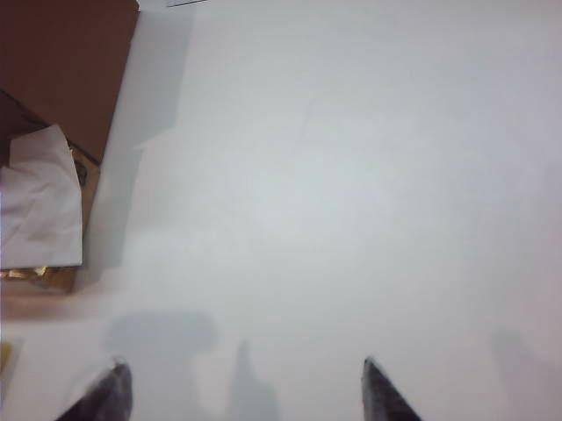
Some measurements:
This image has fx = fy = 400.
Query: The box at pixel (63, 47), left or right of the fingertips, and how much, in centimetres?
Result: Left: 20.9 centimetres
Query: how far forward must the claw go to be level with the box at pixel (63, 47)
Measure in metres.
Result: 0.338 metres
